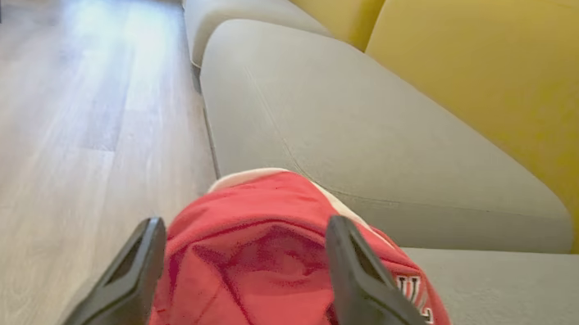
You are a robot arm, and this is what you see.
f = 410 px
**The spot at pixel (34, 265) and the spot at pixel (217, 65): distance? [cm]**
approx. 74.6 cm

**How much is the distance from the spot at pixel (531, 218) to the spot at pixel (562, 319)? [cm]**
approx. 31.6 cm

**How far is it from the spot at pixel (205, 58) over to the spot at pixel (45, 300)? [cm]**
approx. 100.4 cm

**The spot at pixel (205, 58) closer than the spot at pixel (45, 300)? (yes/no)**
no

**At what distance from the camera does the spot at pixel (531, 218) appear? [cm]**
approx. 69.4 cm

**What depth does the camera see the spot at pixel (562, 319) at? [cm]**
approx. 41.1 cm

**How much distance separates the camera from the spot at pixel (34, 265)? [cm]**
approx. 70.4 cm

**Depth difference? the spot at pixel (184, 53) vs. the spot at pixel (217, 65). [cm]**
approx. 85.3 cm

